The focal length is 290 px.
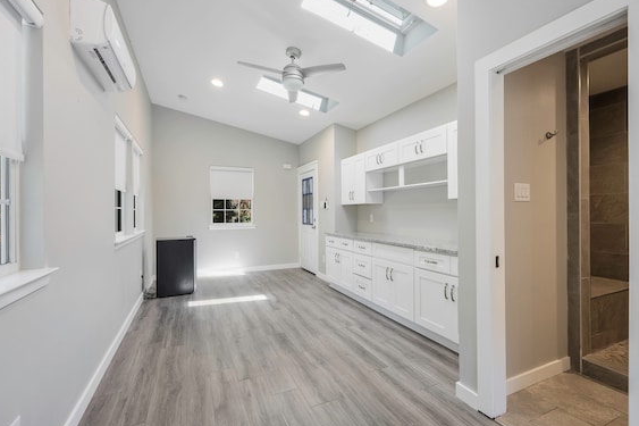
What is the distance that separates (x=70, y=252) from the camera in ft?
5.65

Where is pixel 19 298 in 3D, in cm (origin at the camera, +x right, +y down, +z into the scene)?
(-122, 35, 119)

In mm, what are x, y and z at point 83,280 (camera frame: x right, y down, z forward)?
(-1558, 441, 1923)

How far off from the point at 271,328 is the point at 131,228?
2.16m

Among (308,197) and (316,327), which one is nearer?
(316,327)

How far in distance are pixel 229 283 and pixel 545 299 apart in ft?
14.5

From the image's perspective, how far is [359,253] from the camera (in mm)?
3928

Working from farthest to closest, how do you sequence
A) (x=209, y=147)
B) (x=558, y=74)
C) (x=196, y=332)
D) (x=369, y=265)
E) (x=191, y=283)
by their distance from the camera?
(x=209, y=147) > (x=191, y=283) > (x=369, y=265) > (x=196, y=332) > (x=558, y=74)

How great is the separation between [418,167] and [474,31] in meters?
2.02

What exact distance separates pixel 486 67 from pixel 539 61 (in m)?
0.74

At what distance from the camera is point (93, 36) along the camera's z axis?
1744mm

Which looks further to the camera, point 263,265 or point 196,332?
point 263,265

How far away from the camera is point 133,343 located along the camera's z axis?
2808mm

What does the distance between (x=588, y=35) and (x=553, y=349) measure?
2.12 m

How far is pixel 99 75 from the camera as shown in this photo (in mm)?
2079

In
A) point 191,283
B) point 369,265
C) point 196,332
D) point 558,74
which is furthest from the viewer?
point 191,283

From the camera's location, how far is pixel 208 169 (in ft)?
19.0

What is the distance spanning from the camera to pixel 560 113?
7.21ft

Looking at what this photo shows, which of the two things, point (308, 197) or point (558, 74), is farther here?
point (308, 197)

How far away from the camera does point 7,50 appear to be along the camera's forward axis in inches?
49.0

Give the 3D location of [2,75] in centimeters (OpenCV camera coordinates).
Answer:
(-133, -58, 121)

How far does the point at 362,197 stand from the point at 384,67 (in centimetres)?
182

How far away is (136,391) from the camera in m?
2.05
